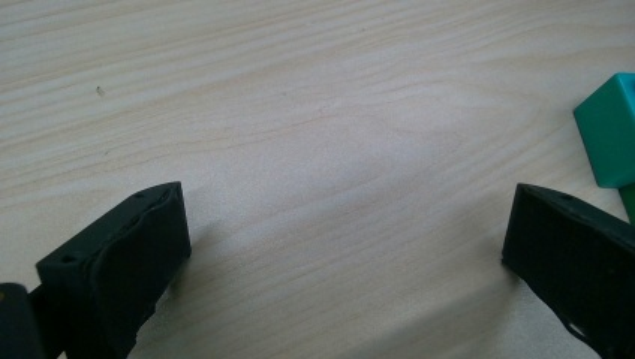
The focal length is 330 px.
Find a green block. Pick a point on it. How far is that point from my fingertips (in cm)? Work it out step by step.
Where the fingertips would meet: at (344, 201), depth ≈ 11.4 cm
Green block: at (605, 114), depth ≈ 10.4 cm
Ahead = object depth − fingertip depth = 10.4 − 11.4 = -1.0 cm
Right of the fingertips ≈ 8.4 cm
Down from the fingertips ≈ -2.9 cm
Total distance = √(ahead² + right² + down²) = √((-1.0)² + 8.4² + (-2.9)²) = 8.9 cm
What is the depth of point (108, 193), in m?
0.105
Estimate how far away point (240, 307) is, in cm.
9.0
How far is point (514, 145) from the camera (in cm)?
11.2
